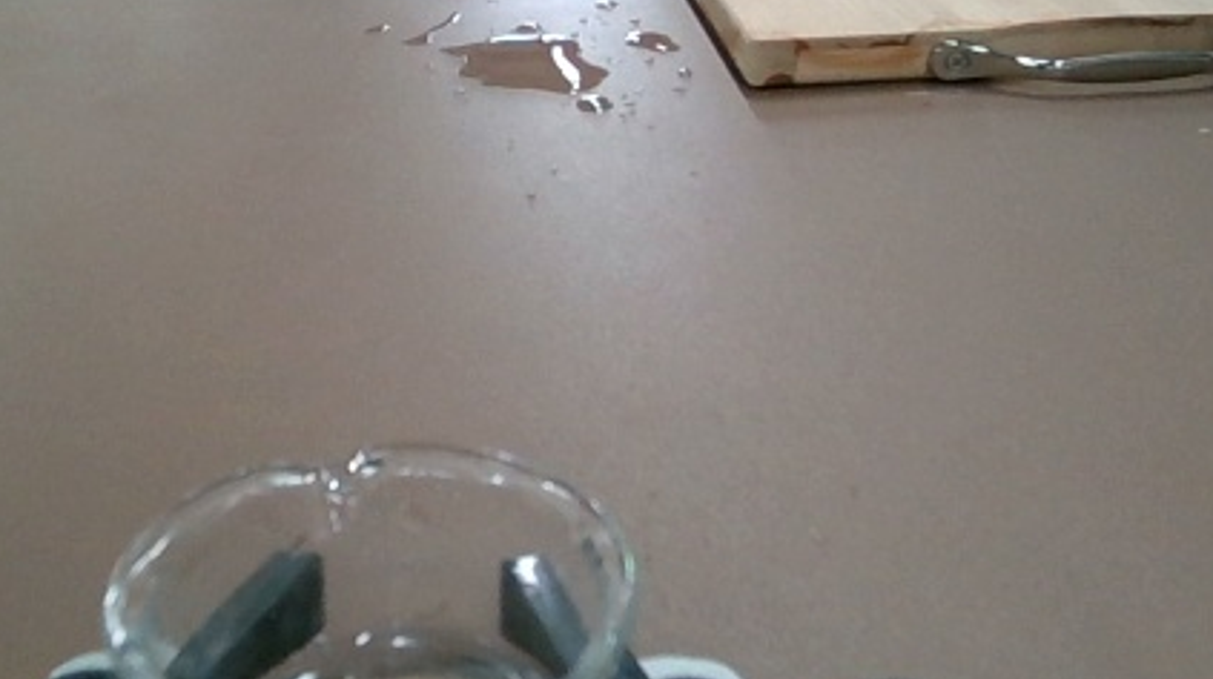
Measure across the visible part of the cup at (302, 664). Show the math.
True span ≈ 5.5 cm
Endpoints: (116, 664), (615, 664)
Apparent span = 615 − 116 = 499 px
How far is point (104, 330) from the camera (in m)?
0.27
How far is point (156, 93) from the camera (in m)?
0.41
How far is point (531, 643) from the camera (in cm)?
15.4
